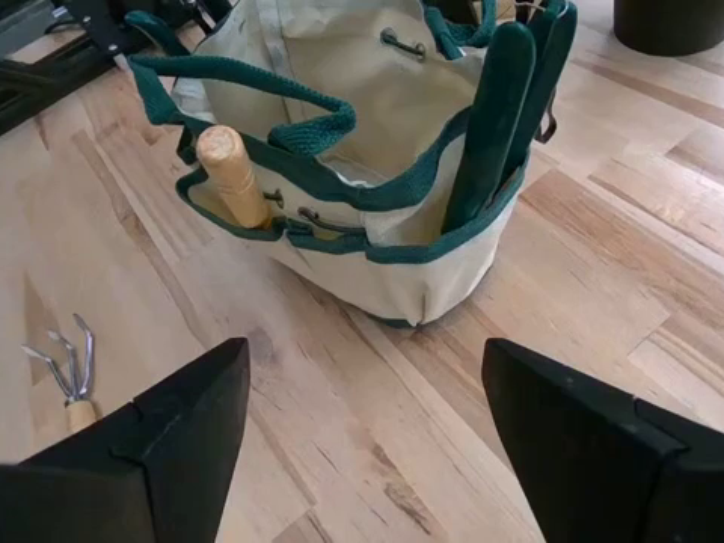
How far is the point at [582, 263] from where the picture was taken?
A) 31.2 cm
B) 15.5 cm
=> A)
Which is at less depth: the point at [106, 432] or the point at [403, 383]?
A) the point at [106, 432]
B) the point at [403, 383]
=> A)
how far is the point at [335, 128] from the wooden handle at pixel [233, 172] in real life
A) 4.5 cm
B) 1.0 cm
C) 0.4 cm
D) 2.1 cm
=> A)
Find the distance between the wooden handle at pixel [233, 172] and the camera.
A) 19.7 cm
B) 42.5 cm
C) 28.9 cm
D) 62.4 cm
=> A)
